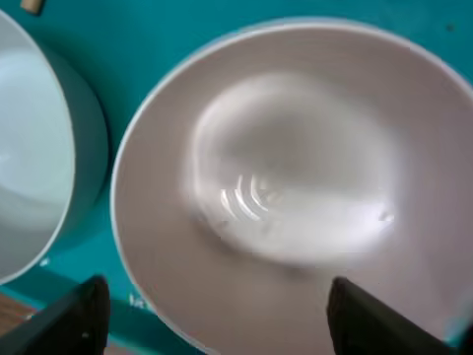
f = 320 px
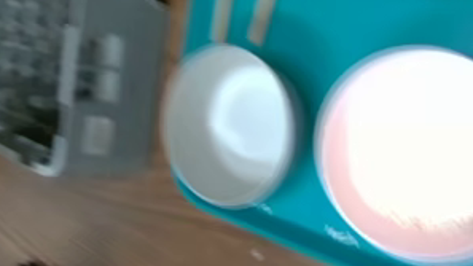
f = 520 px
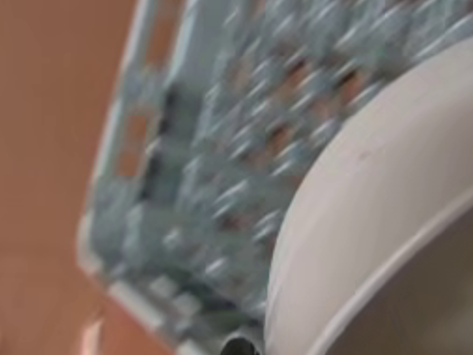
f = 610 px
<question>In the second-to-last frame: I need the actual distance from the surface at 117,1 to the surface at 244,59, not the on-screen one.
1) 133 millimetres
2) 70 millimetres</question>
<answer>1) 133 millimetres</answer>
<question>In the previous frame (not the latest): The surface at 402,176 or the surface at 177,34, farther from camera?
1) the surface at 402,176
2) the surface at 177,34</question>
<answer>2) the surface at 177,34</answer>
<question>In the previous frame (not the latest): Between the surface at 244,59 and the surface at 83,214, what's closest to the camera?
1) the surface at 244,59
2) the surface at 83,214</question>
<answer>1) the surface at 244,59</answer>
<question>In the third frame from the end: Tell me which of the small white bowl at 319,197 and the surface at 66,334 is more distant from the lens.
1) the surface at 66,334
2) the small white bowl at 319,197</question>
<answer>2) the small white bowl at 319,197</answer>
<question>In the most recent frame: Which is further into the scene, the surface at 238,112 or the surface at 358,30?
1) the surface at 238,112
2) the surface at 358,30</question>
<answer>1) the surface at 238,112</answer>
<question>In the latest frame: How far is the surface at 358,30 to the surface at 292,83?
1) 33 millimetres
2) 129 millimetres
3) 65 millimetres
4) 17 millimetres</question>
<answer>3) 65 millimetres</answer>
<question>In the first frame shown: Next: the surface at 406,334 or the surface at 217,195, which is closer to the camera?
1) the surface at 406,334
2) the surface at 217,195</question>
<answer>1) the surface at 406,334</answer>
